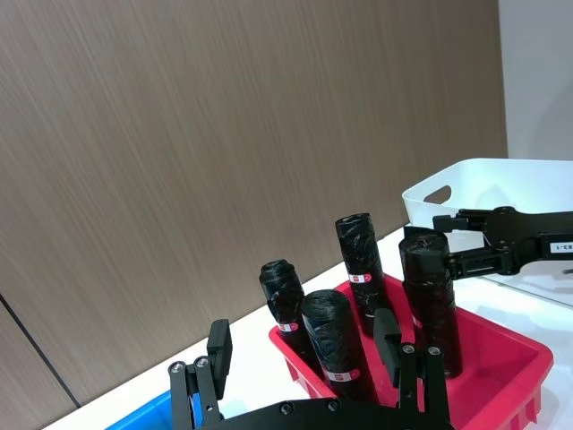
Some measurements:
From the viewpoint of this photo, the point at [15, 310] is forty-six centimetres away.
The point at [499, 291] sits forty-eight centimetres from the camera.
Along the camera's viewing axis, the point at [525, 37] is seventy-two centimetres out.
